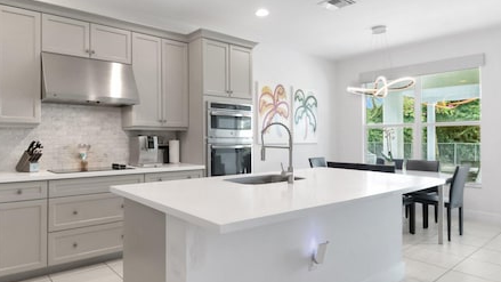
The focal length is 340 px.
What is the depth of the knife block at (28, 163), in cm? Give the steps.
Opposite edges: (15, 166), (38, 166)
True size: about 22.1 cm
Apparent size = 38 - 15 = 23 px
Distance from the camera = focal length * true size / apparent size = 340 * 22.1 / 23 = 326.7 cm
